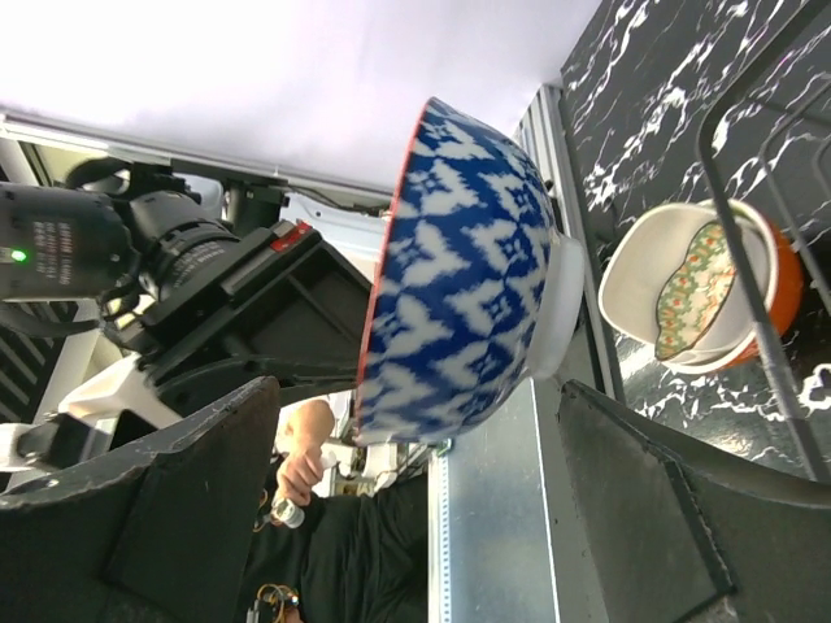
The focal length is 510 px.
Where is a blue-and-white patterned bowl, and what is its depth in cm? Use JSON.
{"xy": [460, 279], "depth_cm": 12.3}
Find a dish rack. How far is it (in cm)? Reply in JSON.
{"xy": [774, 360], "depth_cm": 21.5}
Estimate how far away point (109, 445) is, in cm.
22.0
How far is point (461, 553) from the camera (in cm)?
79.6
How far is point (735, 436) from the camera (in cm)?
35.7
